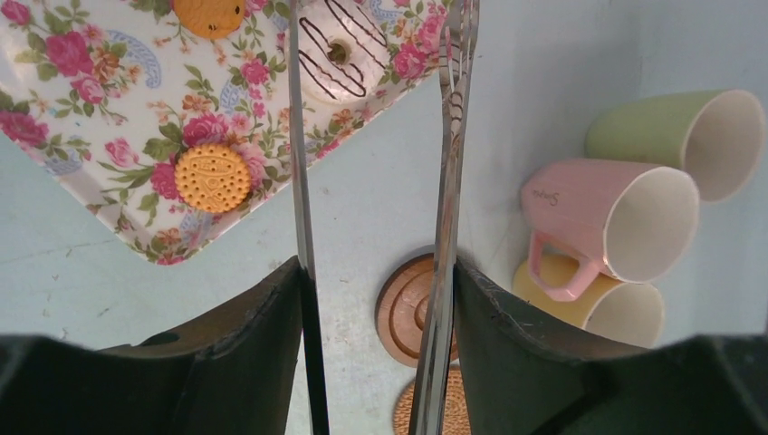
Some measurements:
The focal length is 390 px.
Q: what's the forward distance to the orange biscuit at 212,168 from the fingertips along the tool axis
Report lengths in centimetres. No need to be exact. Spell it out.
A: eleven centimetres
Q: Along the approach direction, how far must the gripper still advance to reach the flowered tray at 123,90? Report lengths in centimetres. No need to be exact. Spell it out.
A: fourteen centimetres
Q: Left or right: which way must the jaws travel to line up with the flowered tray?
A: left
